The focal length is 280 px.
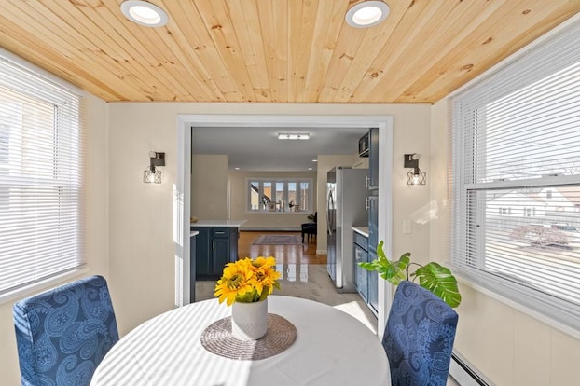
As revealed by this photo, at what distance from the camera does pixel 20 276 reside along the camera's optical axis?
180 cm

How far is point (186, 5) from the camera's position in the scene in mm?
1277

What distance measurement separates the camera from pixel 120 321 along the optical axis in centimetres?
263

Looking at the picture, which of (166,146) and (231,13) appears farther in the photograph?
(166,146)

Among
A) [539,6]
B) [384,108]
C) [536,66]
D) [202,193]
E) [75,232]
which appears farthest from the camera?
[202,193]

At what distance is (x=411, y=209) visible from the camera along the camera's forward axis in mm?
2710

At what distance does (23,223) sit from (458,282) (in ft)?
10.4

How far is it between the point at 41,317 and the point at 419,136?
2945 millimetres

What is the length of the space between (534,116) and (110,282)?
348 centimetres

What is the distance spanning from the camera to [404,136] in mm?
2714

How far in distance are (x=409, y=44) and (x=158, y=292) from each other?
2.80 metres

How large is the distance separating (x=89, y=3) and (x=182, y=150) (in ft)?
4.85

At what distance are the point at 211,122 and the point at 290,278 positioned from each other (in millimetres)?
3215

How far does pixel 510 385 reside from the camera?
174cm

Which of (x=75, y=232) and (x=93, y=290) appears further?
(x=75, y=232)

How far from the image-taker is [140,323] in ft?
8.59

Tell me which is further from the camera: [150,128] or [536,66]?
[150,128]

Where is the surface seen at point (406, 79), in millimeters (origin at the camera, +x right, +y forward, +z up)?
(870, 2130, 849)

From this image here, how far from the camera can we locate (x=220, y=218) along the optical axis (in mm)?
6708

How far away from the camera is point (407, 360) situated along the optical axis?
1.22m

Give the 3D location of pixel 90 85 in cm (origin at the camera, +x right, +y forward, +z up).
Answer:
(-159, 226, 86)

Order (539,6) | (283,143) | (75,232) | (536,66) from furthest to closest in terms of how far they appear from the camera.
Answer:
(283,143)
(75,232)
(536,66)
(539,6)

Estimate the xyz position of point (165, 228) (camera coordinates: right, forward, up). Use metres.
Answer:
(-1.17, 2.65, -0.34)
